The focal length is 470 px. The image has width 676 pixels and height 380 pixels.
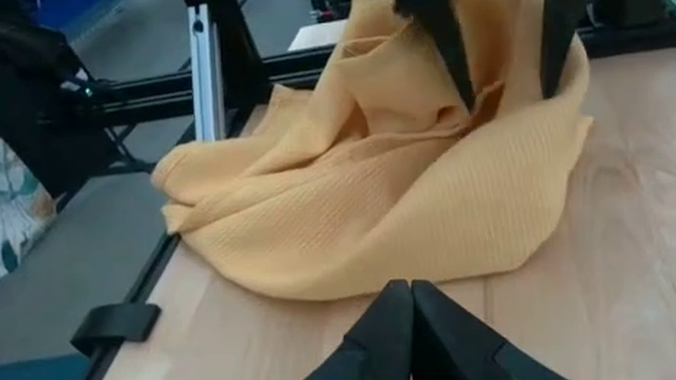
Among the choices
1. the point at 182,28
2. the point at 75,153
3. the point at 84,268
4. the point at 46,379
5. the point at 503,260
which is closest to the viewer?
the point at 503,260

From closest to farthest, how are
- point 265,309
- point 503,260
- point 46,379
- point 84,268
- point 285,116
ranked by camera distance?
point 503,260
point 265,309
point 285,116
point 46,379
point 84,268

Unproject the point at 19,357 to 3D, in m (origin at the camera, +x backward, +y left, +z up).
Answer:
(-1.545, 1.027, -0.543)

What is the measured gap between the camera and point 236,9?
1.480 feet

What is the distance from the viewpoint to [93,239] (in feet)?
6.284

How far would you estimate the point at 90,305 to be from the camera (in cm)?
162.4

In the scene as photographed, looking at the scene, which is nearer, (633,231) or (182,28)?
(633,231)

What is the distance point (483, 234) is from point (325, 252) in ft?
0.324

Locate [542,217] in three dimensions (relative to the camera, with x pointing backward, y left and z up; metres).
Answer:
(-0.248, -0.111, -0.015)

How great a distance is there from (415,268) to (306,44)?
401 mm

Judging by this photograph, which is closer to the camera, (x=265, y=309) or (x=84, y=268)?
(x=265, y=309)

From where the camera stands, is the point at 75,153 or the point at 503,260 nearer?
the point at 503,260

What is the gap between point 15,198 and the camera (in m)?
1.995

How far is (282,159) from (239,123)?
0.137m

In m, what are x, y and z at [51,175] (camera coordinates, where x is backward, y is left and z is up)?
(-2.102, 1.231, 0.059)

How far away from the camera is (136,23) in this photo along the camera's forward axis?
378.4 cm

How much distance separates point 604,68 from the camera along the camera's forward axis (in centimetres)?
37.5

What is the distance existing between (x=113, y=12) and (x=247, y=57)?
4.054 m

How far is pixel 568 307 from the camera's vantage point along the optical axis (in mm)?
230

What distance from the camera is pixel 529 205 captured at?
24.6 centimetres

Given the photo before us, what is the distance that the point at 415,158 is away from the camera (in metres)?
0.311

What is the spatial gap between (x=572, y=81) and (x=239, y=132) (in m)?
0.306

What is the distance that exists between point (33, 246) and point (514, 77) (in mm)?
2251
